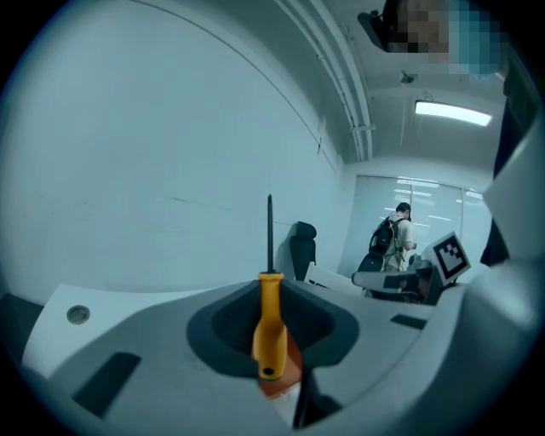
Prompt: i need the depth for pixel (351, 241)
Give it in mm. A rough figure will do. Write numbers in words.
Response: Two thousand two hundred four millimetres

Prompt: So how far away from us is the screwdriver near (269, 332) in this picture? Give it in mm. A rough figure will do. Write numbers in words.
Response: Ninety-four millimetres

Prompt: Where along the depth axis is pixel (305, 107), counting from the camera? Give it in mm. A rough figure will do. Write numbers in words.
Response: One thousand one hundred thirty-five millimetres

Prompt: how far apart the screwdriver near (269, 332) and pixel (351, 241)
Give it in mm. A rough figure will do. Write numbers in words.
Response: Two thousand six hundred twenty-one millimetres

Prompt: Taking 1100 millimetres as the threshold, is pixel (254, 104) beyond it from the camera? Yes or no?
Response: No

